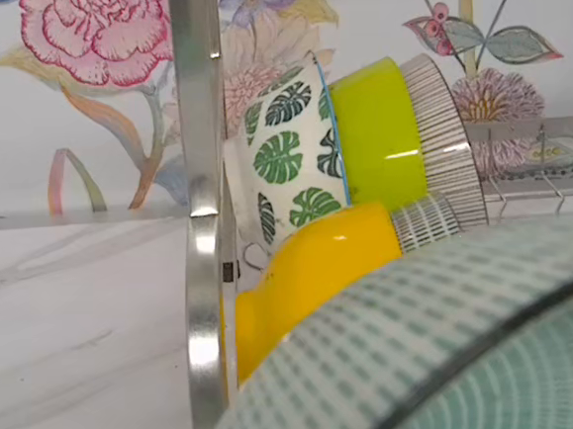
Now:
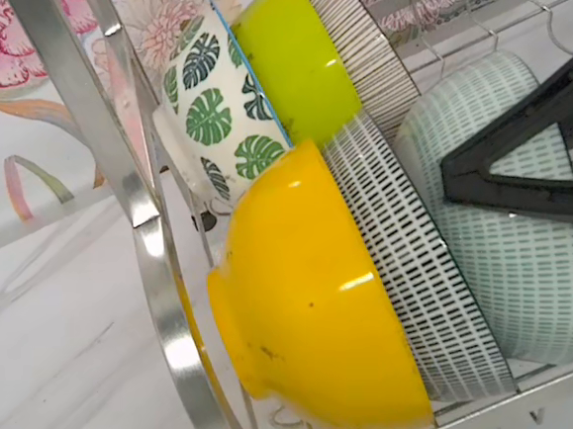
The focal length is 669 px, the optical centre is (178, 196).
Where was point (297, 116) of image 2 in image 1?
[362, 186]
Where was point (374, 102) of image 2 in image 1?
[446, 198]
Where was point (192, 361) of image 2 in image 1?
[211, 359]
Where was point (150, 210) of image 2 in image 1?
[211, 205]
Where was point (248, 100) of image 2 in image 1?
[324, 153]
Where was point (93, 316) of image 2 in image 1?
[94, 320]
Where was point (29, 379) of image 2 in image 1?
[13, 354]
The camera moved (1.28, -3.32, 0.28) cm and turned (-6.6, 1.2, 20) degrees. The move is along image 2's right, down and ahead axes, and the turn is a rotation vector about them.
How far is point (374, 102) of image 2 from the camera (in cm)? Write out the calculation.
In image 1: (446, 198)
Lens distortion: small, but non-square pixels can throw off triangulation
Depth by eye ≈ 30.7 cm
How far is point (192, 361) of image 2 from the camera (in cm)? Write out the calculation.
In image 1: (211, 359)
Lens distortion: small, but non-square pixels can throw off triangulation
Depth by eye ≈ 21.5 cm
